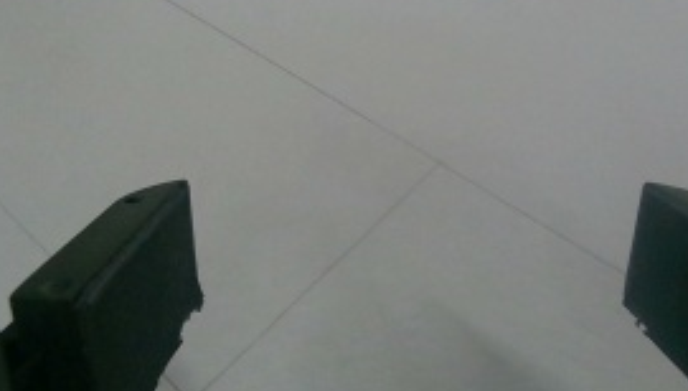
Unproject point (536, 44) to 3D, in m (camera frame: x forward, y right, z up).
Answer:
(0.199, 0.071, 0.055)

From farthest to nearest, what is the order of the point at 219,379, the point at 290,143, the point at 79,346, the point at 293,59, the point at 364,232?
the point at 293,59 > the point at 290,143 > the point at 364,232 > the point at 219,379 > the point at 79,346

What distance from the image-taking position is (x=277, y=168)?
0.161 m

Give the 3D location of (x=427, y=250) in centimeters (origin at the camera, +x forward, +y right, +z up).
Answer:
(14.4, 2.2, -1.4)

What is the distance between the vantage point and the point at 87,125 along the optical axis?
17.2 cm

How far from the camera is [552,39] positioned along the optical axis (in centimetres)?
20.2

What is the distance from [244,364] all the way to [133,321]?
0.183 ft

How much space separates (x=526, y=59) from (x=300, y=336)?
12.8 cm

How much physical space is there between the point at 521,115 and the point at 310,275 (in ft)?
0.288

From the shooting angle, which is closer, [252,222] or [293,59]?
[252,222]

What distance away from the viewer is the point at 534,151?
0.166 m

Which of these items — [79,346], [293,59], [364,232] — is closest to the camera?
[79,346]

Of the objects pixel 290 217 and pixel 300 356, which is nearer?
pixel 300 356

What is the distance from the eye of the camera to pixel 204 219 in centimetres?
14.9

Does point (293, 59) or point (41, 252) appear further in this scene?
point (293, 59)

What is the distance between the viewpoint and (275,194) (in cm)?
15.5

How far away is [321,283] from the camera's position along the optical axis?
0.138m

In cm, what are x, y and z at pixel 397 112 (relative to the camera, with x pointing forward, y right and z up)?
(17.6, 1.7, 2.6)

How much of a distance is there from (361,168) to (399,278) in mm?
38

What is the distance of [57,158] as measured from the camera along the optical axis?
6.42 inches

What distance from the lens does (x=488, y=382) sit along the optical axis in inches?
4.81

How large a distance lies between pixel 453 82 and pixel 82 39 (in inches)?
5.22

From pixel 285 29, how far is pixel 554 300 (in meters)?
0.133
